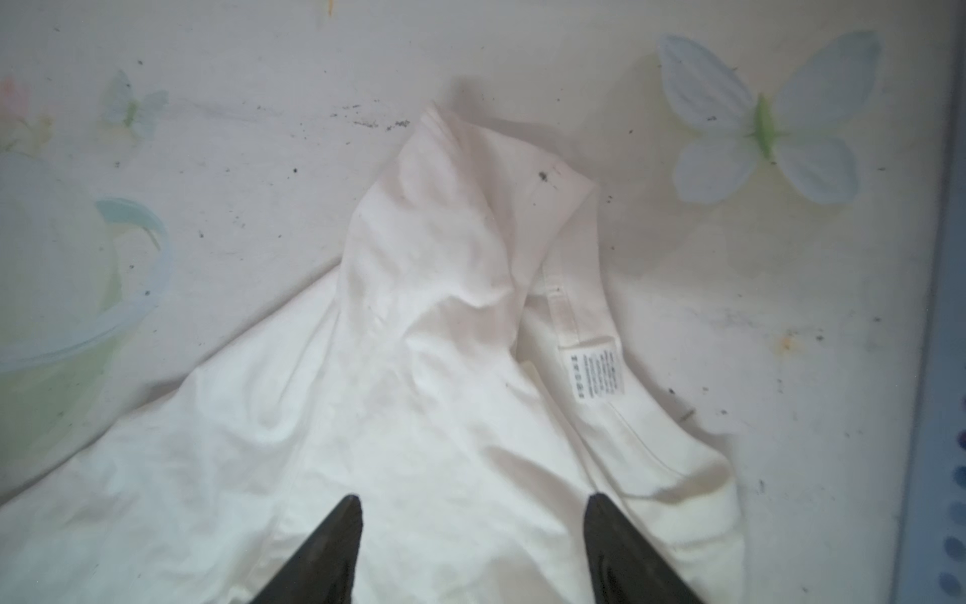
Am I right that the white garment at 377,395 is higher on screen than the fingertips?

Yes.

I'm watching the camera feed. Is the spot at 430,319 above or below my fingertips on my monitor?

Above.

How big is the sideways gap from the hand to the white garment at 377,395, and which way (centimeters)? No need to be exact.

5cm to the left.

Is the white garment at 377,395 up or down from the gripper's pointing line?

Down.

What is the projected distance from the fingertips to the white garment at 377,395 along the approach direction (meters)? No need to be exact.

About 0.09m.

